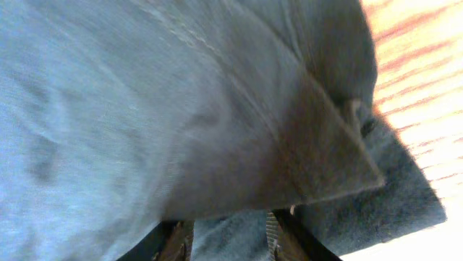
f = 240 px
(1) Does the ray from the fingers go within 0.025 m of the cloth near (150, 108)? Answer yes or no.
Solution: no
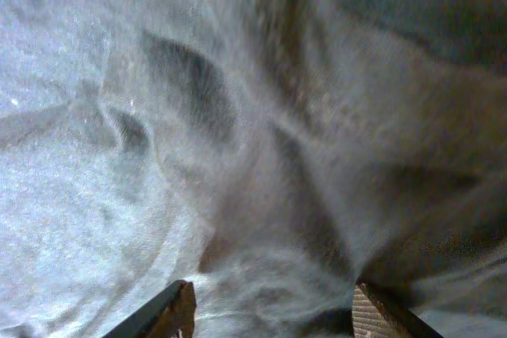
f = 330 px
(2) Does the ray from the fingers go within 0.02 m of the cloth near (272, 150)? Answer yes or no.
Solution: no
